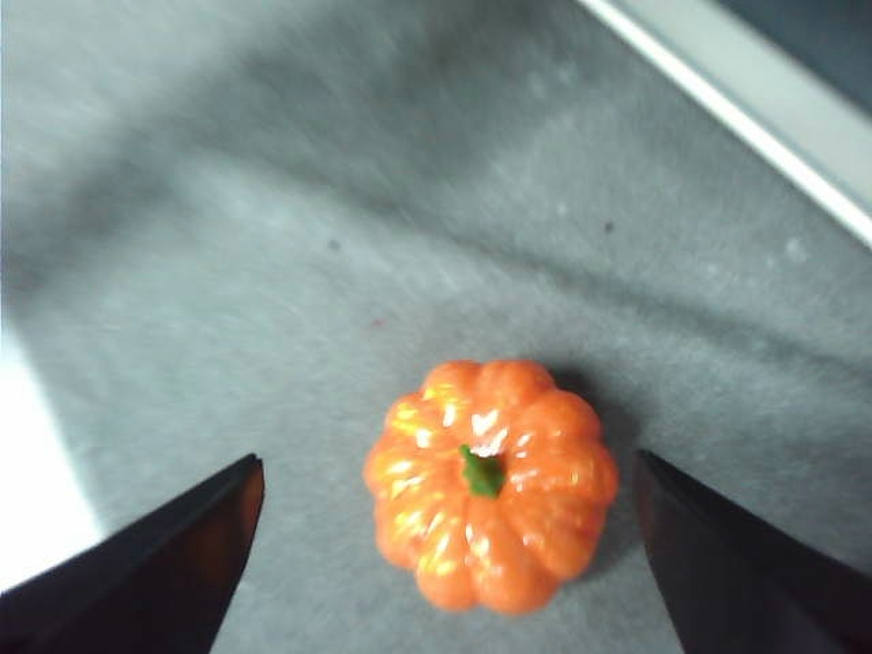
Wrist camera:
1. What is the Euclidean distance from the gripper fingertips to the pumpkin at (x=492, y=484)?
2.0 inches
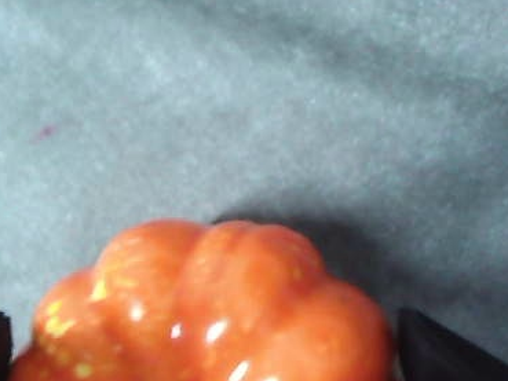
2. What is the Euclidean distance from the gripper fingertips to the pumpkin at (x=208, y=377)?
1.1 inches
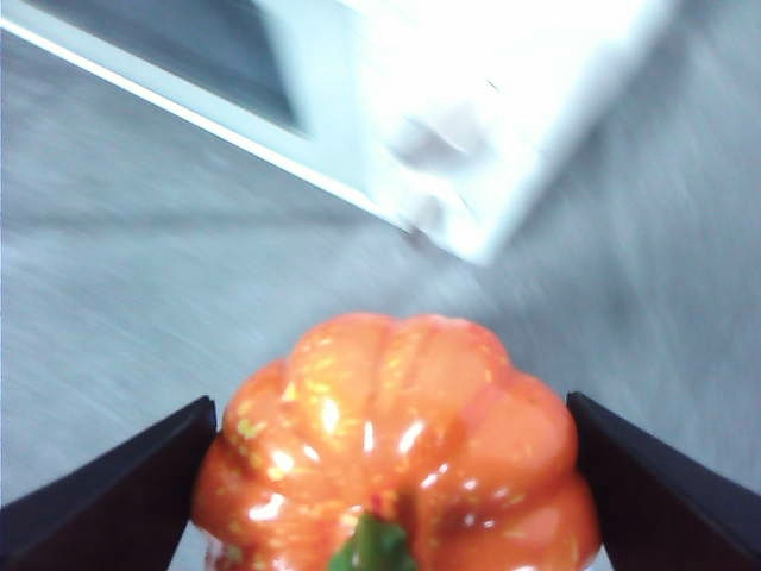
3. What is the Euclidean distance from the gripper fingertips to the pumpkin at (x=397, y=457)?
1.6 inches
